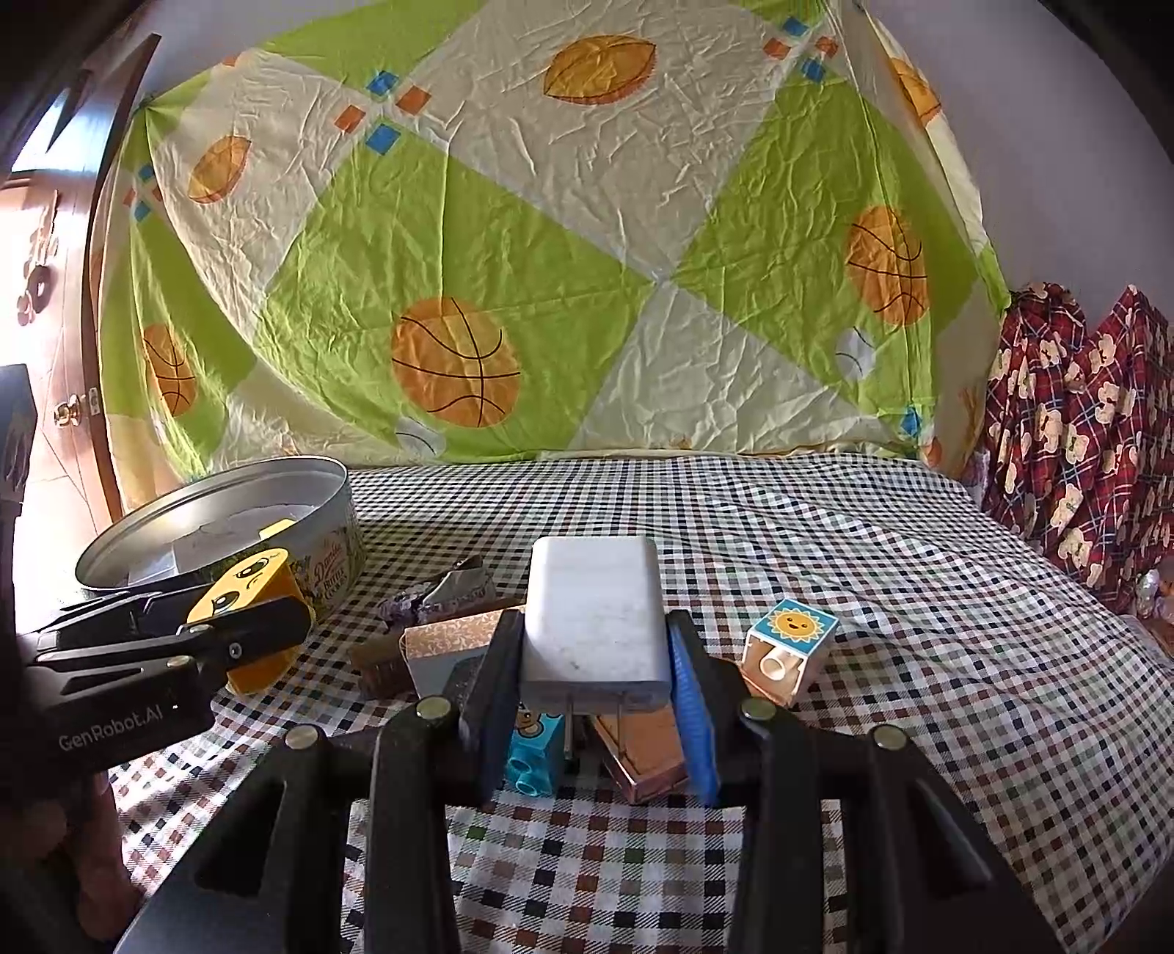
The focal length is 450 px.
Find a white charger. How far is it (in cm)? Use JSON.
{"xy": [595, 624], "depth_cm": 11.1}
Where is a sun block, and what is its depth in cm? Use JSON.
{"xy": [789, 646], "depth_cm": 17.4}
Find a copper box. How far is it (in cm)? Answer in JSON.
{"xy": [643, 749], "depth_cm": 14.6}
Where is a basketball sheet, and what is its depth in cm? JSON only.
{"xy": [514, 294], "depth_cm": 45.9}
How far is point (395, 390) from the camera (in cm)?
50.2
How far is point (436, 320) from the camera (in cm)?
46.7
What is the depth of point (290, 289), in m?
0.437
